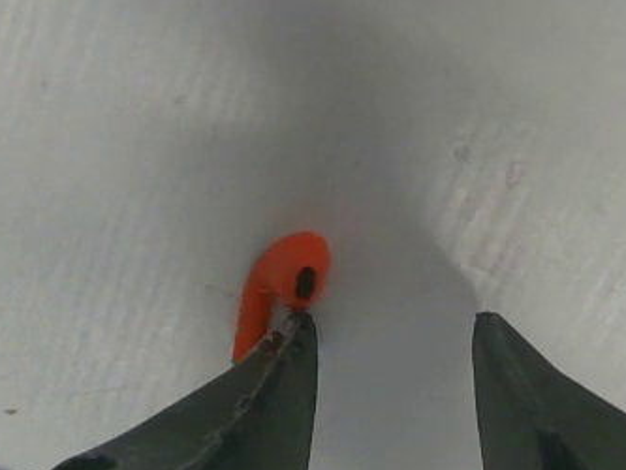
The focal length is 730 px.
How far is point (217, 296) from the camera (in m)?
0.15
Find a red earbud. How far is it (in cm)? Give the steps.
Pixel: (279, 282)
Opposite edges: (237, 328), (326, 239)
Span in the image = sqrt((326 - 237)^2 + (328 - 239)^2) = 126 px
Actual span: about 2.6 cm
Distance from the camera = focal length * actual span / span in the image = 730 * 2.6 / 126 = 15.1 cm
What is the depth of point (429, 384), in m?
0.16
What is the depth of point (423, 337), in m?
0.16
